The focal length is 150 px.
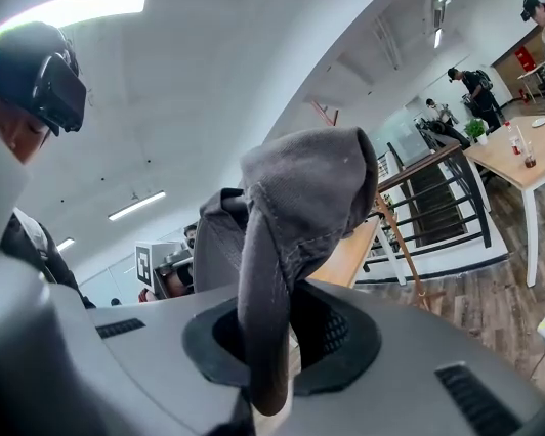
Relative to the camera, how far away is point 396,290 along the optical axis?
1105 mm

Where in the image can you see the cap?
[265, 284]

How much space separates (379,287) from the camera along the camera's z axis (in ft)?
4.33

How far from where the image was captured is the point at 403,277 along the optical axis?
109.1 cm

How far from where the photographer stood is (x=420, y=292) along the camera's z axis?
2.694ft
